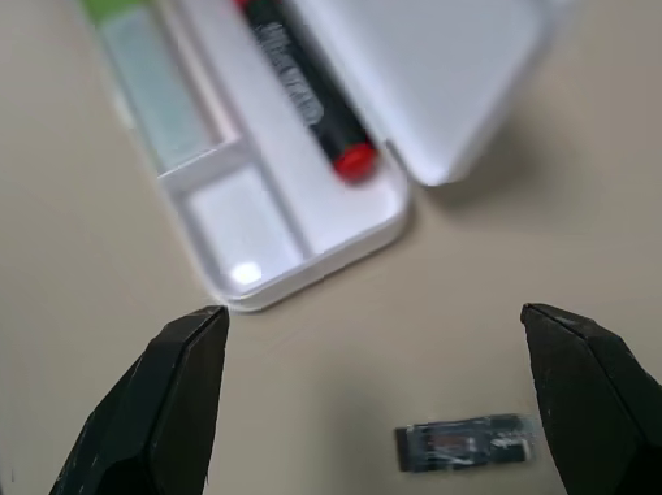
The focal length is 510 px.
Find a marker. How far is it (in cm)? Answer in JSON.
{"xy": [328, 118], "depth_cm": 20.1}
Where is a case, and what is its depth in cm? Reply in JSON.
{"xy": [429, 60], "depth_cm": 17.0}
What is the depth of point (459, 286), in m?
0.195
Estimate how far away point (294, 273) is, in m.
0.192
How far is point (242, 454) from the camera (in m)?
0.184
